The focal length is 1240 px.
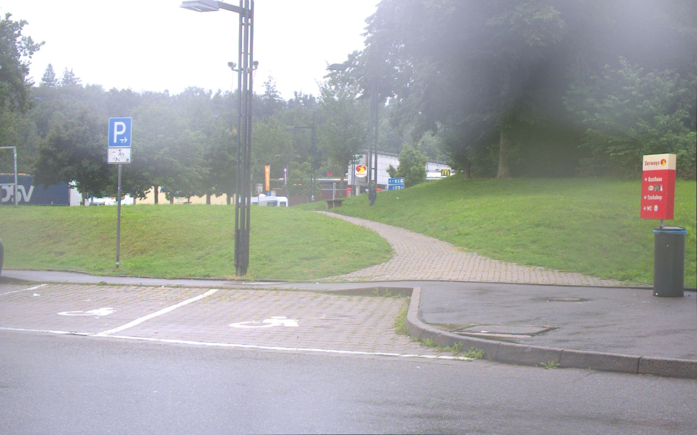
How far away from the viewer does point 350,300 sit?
61.3 feet

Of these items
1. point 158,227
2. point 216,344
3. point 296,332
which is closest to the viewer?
point 216,344

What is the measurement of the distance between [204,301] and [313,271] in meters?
4.68

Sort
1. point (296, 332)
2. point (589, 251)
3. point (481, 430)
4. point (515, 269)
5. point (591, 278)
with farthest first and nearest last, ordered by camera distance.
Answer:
point (589, 251)
point (515, 269)
point (591, 278)
point (296, 332)
point (481, 430)

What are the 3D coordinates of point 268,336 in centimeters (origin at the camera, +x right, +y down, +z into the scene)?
(-90, 142, 1439)

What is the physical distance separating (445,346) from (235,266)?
499 inches

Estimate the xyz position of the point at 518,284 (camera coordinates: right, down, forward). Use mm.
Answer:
(2728, 1124, 19669)

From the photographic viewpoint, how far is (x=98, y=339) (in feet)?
47.9

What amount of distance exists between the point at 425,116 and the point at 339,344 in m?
42.7

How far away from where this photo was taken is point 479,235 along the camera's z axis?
2953 centimetres

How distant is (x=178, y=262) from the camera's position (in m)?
25.9

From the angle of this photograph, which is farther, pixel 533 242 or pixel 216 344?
pixel 533 242

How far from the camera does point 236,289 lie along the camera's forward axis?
2072 cm

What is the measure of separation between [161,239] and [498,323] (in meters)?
15.4

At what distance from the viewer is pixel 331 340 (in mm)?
14135

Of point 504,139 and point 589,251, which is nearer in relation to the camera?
point 589,251

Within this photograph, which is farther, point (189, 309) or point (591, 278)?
point (591, 278)

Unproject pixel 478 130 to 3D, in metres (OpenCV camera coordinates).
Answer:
(5.17, -3.22, 48.79)

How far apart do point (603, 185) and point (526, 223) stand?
10.4 metres

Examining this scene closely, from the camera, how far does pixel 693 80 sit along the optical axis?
42013 millimetres

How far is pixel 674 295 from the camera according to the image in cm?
1730

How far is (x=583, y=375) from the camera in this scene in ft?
35.5

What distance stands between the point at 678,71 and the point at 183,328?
28277mm
